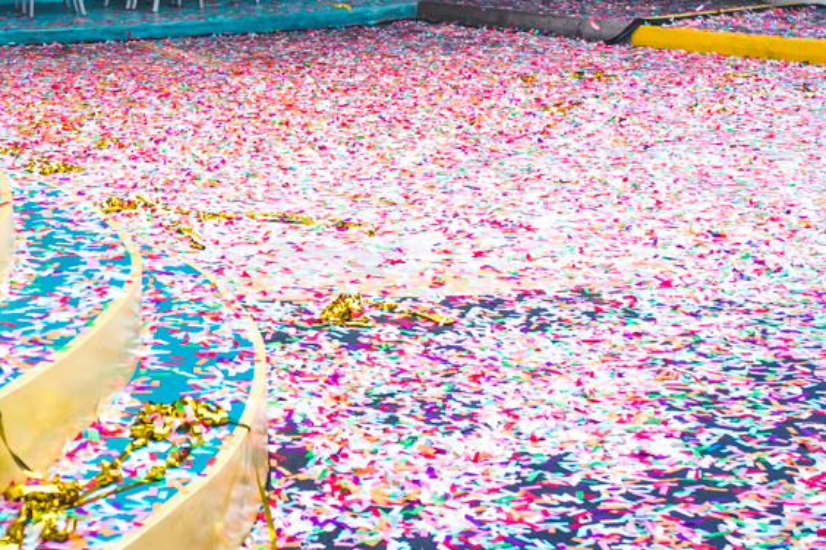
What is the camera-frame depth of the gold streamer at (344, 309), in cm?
439.8
